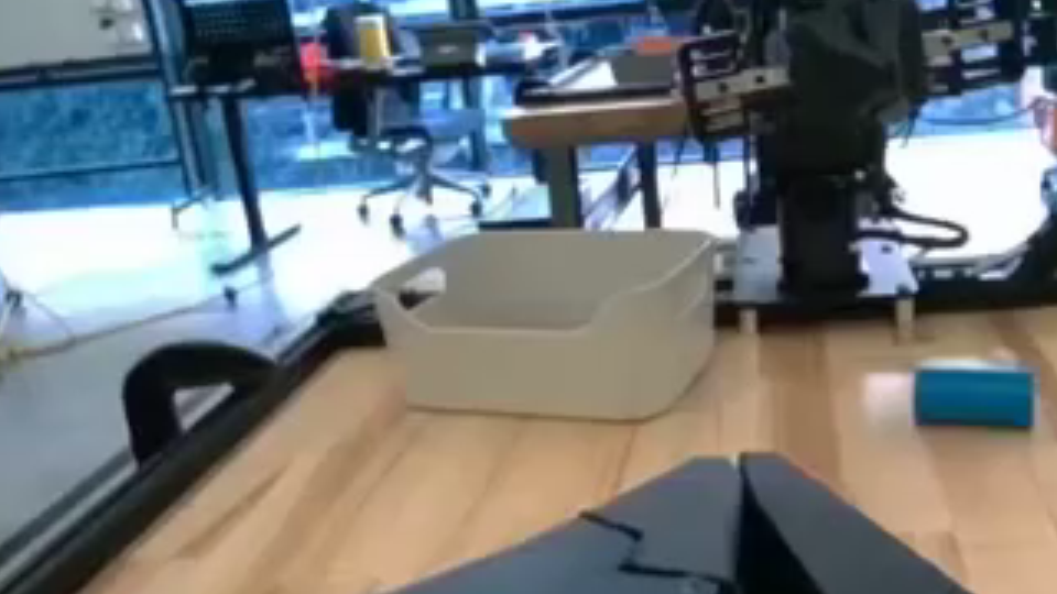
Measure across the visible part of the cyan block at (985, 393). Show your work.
Real span ~ 6.0 cm
Opposite edges: (915, 391), (1034, 396)
Apparent span = sqrt((1034 - 915)**2 + (396 - 391)**2) = 119 px
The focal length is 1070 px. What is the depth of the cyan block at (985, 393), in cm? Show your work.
Depth = focal length * real span / apparent span = 1070 * 6.0 / 119 = 53.9 cm
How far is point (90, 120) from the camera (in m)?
4.430
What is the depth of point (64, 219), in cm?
481.4
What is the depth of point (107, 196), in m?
4.528
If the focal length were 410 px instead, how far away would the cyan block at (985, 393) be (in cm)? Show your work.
Depth = focal length * real span / apparent span = 410 * 6.0 / 119 = 20.7 cm
